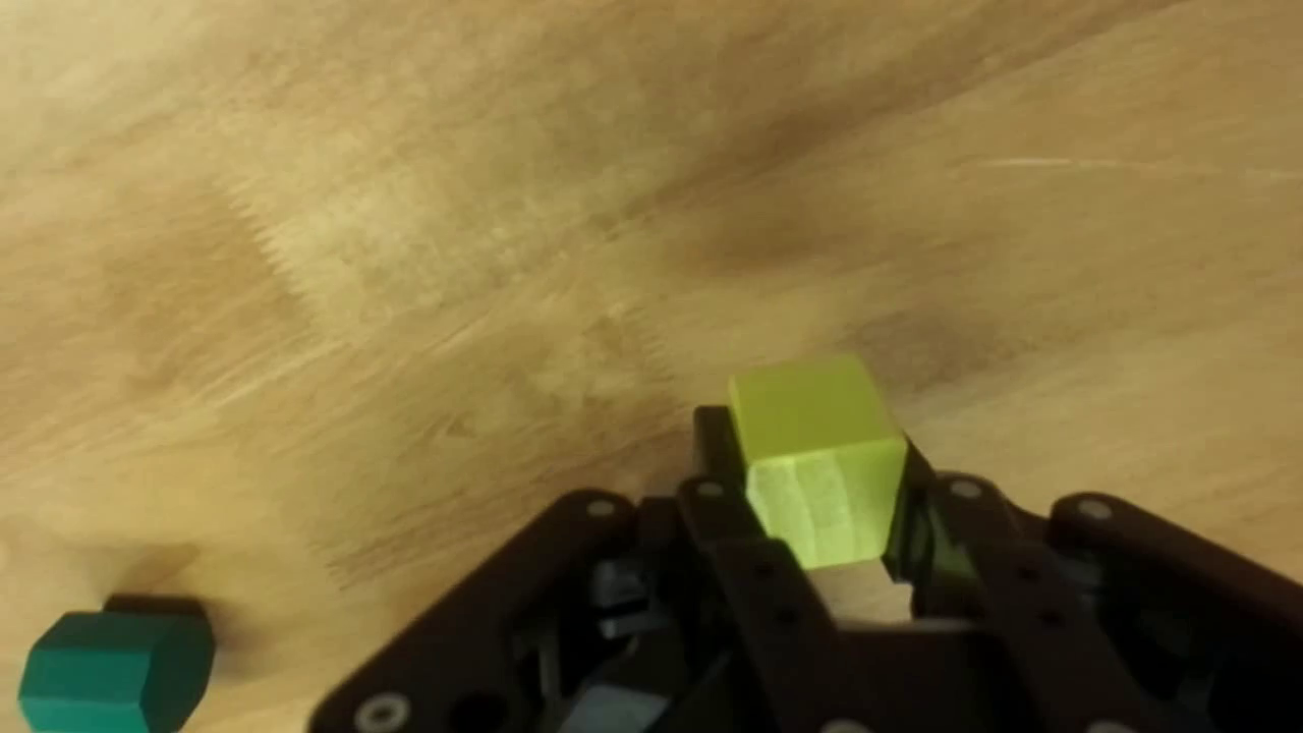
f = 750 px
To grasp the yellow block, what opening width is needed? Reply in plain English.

Best guess: 31 mm.

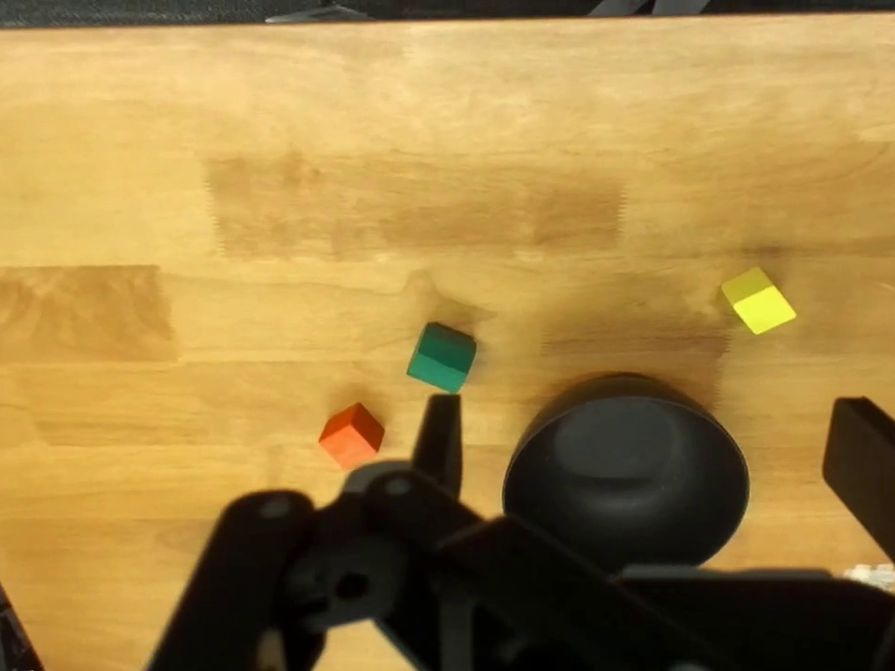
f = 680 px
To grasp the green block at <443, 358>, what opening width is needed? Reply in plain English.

Best guess: 39 mm.

